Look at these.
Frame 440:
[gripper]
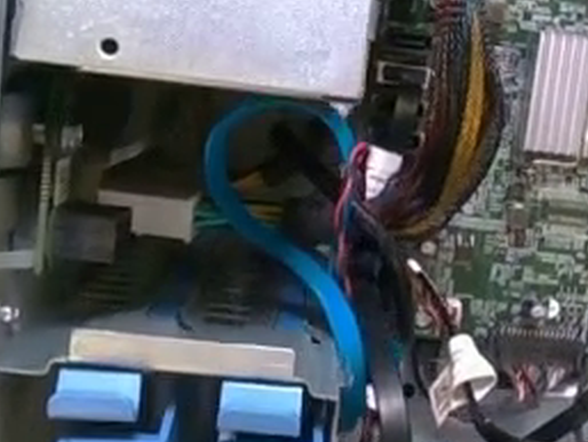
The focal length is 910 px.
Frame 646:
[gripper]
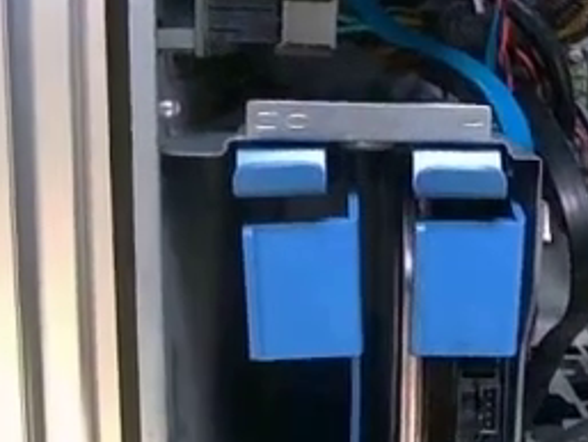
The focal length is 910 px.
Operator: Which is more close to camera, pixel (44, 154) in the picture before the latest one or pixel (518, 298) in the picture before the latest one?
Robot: Pixel (44, 154) in the picture before the latest one
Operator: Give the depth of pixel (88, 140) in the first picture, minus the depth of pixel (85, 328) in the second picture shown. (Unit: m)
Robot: -0.13 metres
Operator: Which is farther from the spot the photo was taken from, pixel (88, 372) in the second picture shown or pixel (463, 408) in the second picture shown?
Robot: Pixel (88, 372) in the second picture shown
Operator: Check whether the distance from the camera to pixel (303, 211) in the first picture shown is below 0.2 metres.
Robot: No
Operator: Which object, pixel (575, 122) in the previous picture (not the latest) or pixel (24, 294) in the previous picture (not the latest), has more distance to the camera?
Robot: Pixel (575, 122) in the previous picture (not the latest)
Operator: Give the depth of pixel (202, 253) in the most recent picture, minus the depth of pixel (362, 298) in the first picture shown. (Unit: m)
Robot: -0.04 metres
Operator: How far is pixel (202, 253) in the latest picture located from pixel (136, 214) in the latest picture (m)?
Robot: About 0.04 metres
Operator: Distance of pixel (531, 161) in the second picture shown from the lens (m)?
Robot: About 0.16 metres
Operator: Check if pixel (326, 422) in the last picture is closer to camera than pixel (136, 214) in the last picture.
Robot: No
